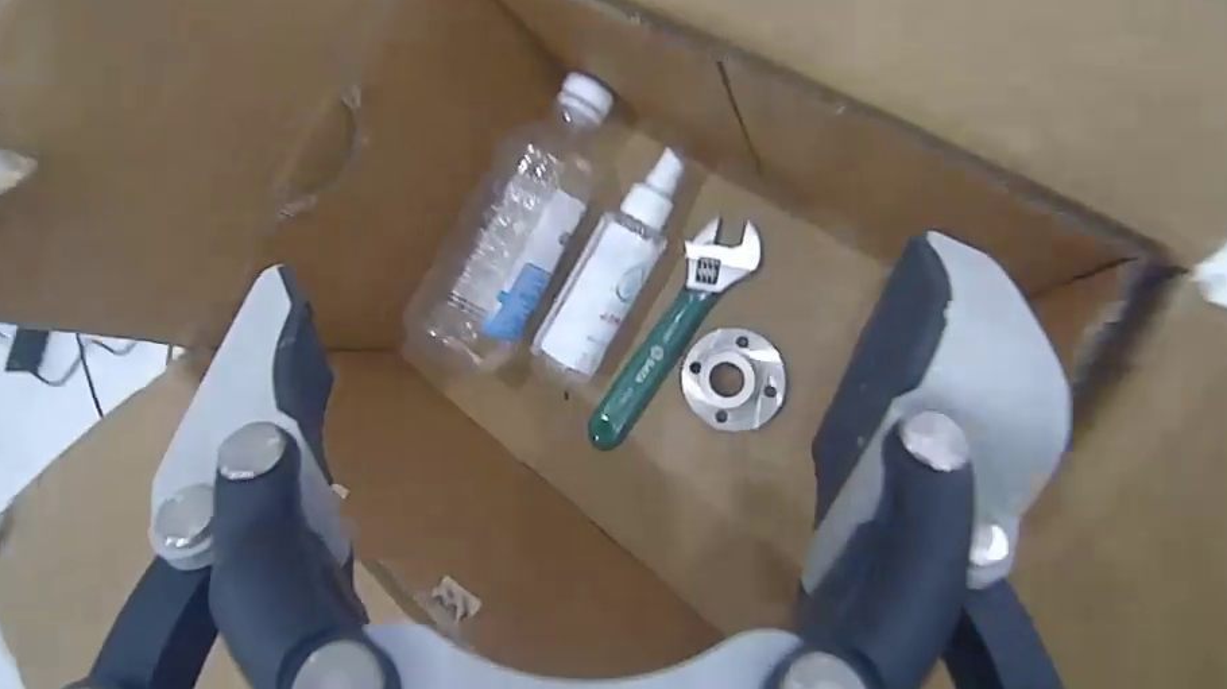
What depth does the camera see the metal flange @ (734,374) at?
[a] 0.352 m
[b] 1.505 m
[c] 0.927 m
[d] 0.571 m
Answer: [a] 0.352 m
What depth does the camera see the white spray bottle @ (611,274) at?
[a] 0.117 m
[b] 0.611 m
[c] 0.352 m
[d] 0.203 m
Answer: [c] 0.352 m
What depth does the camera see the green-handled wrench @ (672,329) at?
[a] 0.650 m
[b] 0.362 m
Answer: [b] 0.362 m
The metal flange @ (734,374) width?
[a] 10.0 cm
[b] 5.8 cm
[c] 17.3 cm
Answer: [b] 5.8 cm
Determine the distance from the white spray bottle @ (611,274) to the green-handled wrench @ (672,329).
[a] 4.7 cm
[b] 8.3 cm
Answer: [a] 4.7 cm
